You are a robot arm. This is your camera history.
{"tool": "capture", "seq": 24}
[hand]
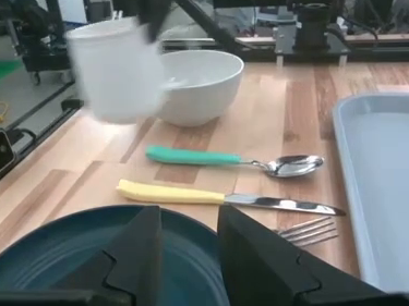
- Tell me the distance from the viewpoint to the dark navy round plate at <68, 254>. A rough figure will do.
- ~28 cm.
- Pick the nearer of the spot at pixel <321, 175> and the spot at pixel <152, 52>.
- The spot at pixel <152, 52>.
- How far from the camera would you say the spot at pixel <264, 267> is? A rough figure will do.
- ~7 cm.
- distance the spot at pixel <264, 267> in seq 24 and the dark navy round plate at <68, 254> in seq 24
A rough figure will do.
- ~25 cm.
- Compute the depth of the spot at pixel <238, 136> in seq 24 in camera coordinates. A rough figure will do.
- ~47 cm.
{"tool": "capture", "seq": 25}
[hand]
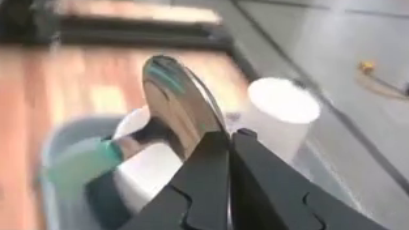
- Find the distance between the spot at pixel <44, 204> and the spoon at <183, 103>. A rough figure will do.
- ~35 cm.
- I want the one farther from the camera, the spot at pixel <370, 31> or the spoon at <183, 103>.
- The spot at pixel <370, 31>.
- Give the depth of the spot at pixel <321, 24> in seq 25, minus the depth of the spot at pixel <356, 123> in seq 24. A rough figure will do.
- 306 cm.
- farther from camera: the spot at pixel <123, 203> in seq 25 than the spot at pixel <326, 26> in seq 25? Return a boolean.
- False
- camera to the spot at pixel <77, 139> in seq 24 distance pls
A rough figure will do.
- ~48 cm.
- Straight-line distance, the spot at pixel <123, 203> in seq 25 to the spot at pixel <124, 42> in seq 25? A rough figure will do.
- ~37 cm.
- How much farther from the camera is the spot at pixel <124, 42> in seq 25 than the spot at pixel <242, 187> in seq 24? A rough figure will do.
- 32 cm.
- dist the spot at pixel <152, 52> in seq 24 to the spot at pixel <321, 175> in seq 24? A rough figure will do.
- ~22 cm.
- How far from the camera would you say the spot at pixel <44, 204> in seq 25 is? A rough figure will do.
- ~42 cm.
